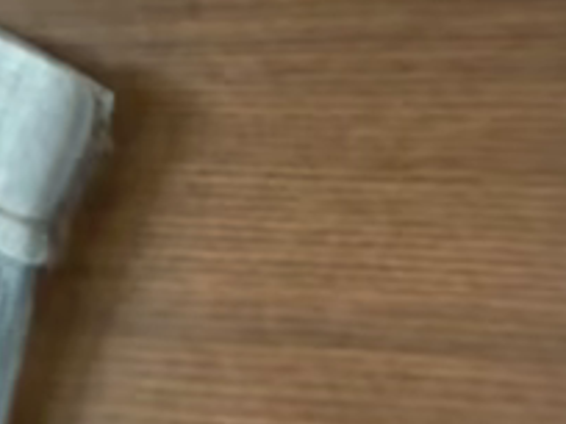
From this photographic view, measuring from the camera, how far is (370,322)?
166mm

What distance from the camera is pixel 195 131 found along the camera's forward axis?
170mm

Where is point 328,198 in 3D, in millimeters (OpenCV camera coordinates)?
(8, -2, 168)

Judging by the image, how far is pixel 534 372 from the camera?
16.3 centimetres

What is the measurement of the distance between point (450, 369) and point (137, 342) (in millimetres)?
57

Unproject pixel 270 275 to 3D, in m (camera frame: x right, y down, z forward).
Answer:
(-0.003, 0.012, 0.168)

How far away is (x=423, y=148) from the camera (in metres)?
0.167

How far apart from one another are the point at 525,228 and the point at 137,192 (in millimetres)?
70

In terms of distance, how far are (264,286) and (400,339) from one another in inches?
1.02

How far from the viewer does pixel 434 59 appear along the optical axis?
16.7 centimetres

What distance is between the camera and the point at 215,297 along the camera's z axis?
16.8 centimetres

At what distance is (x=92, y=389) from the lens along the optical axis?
0.170m

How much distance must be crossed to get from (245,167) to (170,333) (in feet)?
0.112

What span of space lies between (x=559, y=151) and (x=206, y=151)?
0.200 ft

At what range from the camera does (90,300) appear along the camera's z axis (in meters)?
0.171

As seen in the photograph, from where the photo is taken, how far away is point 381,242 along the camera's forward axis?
0.546 ft

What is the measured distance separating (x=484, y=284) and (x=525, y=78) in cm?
3.6

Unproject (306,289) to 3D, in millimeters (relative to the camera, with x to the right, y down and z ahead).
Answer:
(4, 14, 167)
